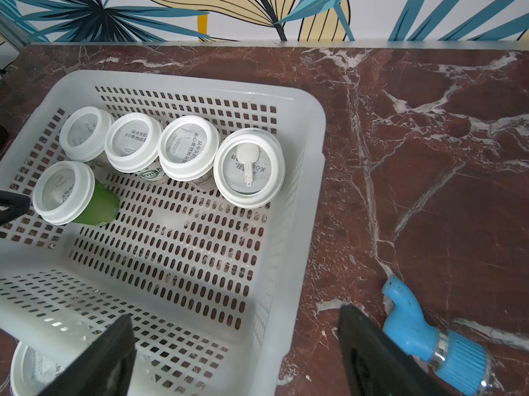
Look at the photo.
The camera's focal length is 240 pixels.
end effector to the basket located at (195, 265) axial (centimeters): 15.7
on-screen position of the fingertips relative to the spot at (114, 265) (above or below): below
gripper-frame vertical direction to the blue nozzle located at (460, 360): down
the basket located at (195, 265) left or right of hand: left
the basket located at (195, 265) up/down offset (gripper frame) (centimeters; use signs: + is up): -13.0
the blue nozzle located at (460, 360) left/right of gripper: right
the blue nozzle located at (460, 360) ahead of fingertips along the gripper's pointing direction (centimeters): 5.0
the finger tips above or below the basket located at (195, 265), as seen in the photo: below
